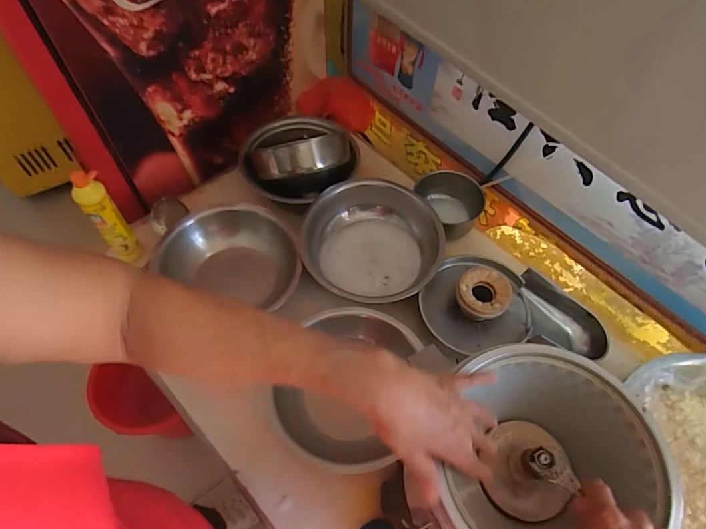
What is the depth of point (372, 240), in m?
0.91
